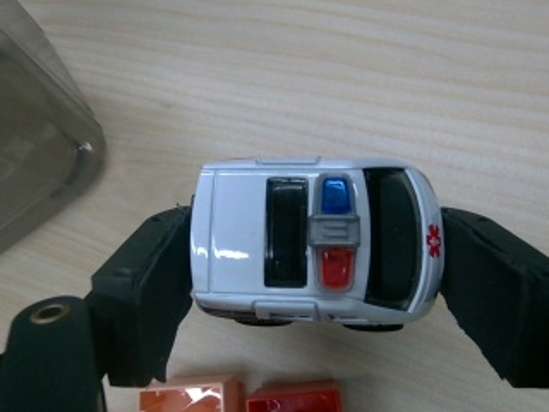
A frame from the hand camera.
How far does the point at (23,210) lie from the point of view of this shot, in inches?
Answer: It's roughly 7.3 in from the lens.
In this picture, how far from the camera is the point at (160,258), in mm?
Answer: Approximately 73 mm.
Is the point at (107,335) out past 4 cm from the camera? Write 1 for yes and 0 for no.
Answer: 1
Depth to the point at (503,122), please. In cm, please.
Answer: 16.5 cm, roughly.
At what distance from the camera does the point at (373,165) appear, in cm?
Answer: Looks like 8.1 cm.
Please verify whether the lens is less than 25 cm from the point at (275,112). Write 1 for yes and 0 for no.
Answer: 1
